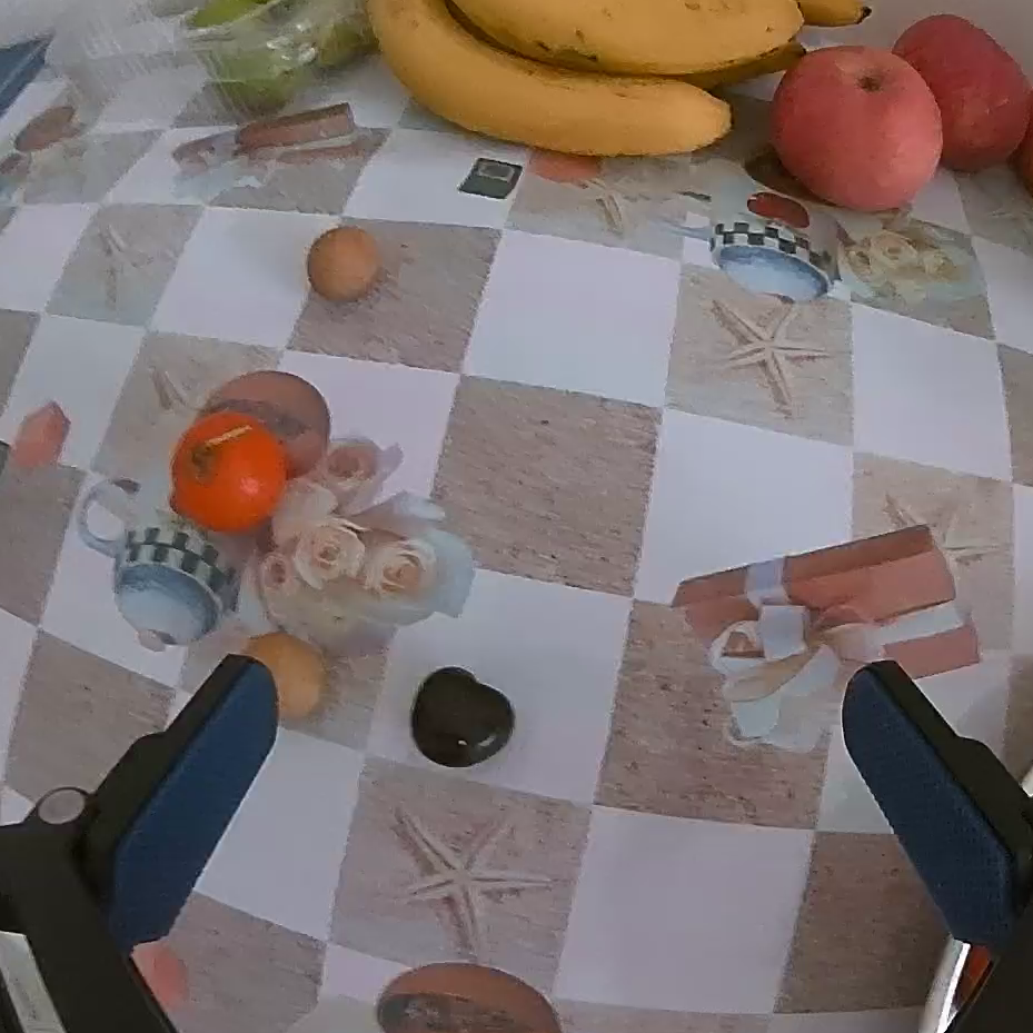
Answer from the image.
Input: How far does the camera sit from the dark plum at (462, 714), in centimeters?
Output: 16.8 cm
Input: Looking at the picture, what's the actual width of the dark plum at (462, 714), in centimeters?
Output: 2.7 cm
